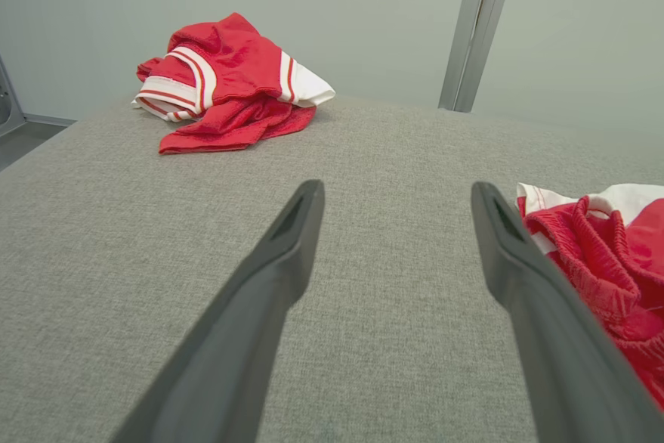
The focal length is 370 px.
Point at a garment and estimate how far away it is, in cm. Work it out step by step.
Position in the image: (226, 82)
Endpoints: (145, 109), (296, 61)
Size in pixels = √((296 - 145)² + (109 - 61)²) = 158 px
Physical size ≈ 15.3 cm
Distance from the camera = focal length · physical size / size in pixels = 370 · 15.3 / 158 = 35.8 cm
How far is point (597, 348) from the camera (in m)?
0.059
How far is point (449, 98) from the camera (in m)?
0.772
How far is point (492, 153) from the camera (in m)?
0.369
